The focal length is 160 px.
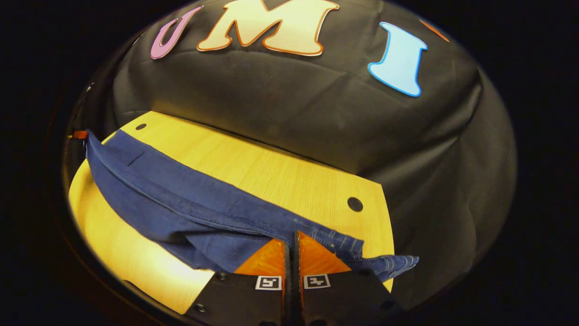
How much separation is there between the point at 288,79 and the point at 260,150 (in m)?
0.243

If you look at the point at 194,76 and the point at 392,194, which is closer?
the point at 194,76

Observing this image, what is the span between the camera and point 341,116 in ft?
1.184

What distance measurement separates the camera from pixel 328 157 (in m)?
0.471

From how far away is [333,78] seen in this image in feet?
0.935

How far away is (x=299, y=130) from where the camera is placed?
1.373ft

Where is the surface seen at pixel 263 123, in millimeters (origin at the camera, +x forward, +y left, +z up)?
(414, 72, 125)

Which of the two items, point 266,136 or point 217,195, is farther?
point 266,136

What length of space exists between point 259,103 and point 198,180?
26.4 centimetres

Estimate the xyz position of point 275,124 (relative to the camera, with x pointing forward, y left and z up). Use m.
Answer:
(0.412, 0.040, 0.121)

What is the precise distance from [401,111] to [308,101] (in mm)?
252

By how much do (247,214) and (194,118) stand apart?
419 millimetres

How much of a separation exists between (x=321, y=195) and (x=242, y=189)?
0.194m

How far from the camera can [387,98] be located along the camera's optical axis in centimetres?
28.6

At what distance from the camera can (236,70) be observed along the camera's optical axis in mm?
305

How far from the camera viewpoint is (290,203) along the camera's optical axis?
1.074ft

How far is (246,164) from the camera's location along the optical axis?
387 mm

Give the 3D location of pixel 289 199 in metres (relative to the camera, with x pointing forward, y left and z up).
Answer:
(0.335, 0.001, -0.093)

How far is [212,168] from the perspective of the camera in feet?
1.123

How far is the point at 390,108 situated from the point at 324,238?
1.244 feet
